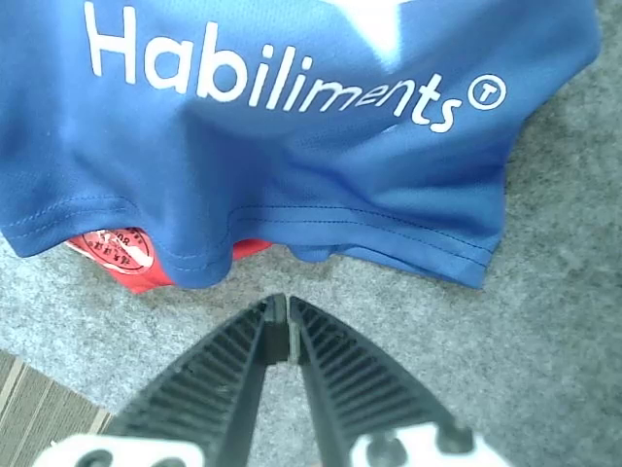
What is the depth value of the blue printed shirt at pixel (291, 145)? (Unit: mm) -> 164
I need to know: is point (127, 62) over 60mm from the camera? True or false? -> true
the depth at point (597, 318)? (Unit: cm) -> 20.1
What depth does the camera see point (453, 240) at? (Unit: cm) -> 19.5
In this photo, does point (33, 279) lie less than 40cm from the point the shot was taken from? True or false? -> true
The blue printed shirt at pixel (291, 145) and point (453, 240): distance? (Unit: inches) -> 3.4
